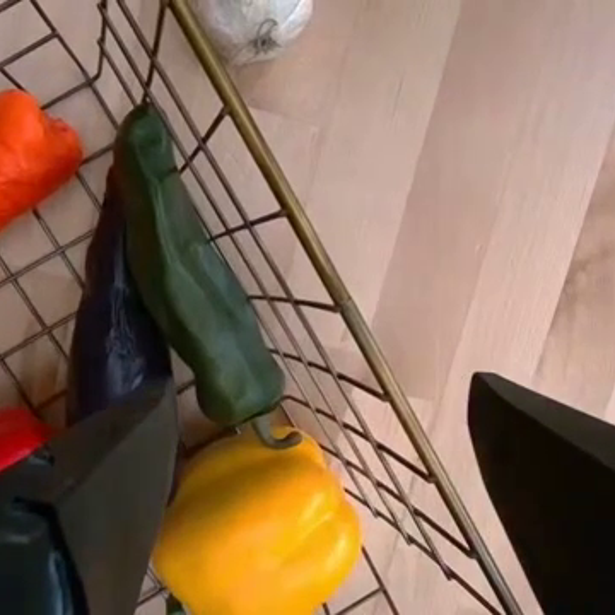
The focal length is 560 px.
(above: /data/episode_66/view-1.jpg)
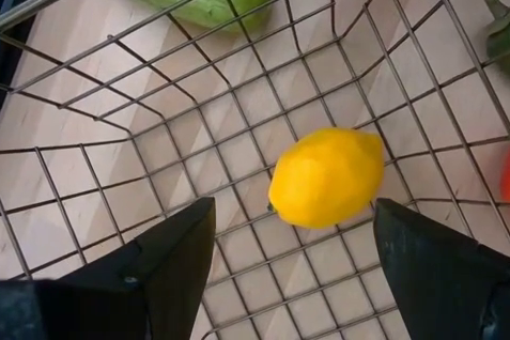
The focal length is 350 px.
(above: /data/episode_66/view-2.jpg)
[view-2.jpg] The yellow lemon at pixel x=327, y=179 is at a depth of 182 millimetres.
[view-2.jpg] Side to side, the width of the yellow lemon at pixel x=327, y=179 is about 61 millimetres.
